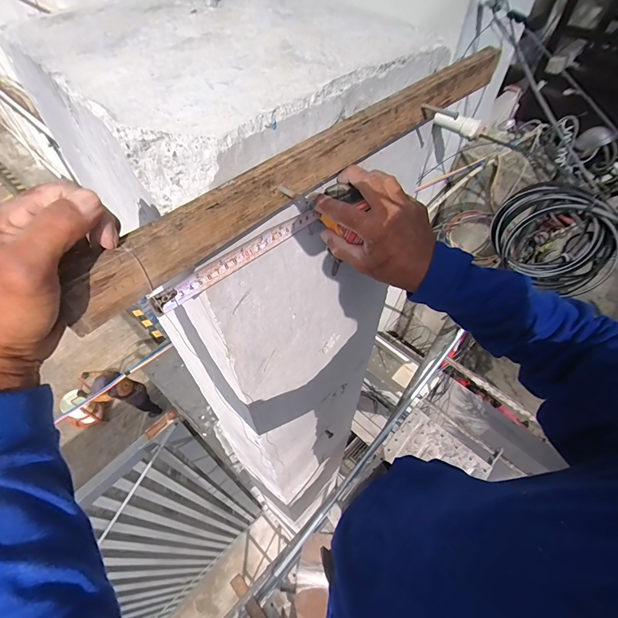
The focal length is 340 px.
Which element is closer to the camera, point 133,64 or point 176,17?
point 133,64

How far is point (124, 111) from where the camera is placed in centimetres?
28.1

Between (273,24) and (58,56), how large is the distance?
215mm

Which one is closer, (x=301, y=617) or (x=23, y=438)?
(x=23, y=438)

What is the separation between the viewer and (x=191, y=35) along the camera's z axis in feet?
1.119

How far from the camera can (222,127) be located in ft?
0.906

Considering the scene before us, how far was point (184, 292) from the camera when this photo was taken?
317 millimetres

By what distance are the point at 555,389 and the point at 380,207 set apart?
0.265 m

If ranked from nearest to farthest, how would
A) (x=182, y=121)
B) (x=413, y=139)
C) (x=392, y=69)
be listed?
(x=182, y=121)
(x=392, y=69)
(x=413, y=139)

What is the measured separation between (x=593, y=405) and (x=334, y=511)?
1.183 m

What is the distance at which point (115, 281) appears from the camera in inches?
9.56

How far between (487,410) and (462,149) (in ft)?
5.922

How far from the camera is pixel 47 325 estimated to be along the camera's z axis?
203 mm

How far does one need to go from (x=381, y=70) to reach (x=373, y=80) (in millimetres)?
14

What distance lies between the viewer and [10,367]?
20.5cm

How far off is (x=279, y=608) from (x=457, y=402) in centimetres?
197.0

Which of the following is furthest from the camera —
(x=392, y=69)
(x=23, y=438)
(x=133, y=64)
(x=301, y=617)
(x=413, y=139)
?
(x=301, y=617)

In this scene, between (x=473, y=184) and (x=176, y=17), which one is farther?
(x=473, y=184)

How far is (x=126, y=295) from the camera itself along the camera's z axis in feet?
0.832

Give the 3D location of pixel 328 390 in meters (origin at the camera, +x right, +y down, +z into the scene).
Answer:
(0.053, 0.219, 0.923)

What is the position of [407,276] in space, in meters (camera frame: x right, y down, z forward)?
(0.102, -0.034, 0.359)

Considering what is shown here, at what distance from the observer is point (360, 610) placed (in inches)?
12.60

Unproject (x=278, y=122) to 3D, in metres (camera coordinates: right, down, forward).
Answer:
(-0.026, -0.160, 0.295)
